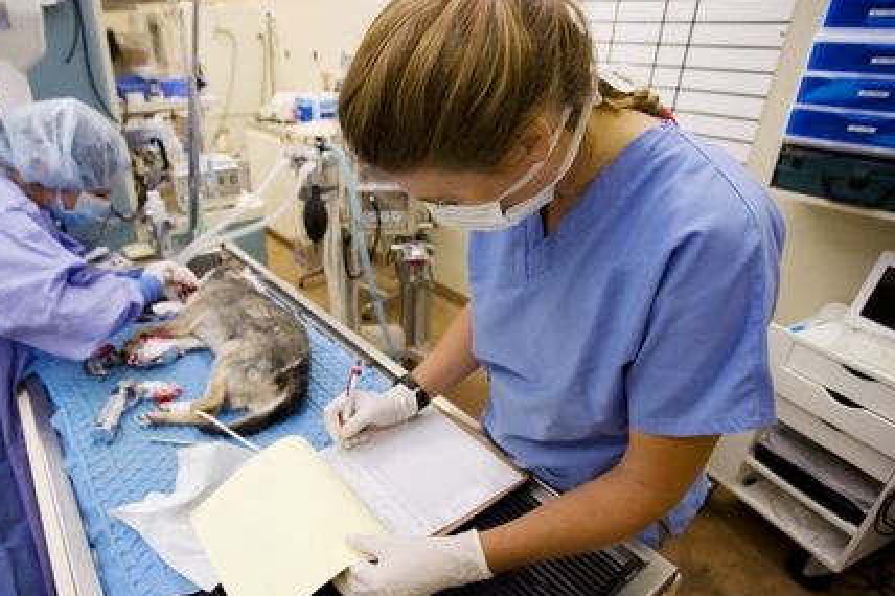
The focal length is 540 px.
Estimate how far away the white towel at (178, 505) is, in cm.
81.0
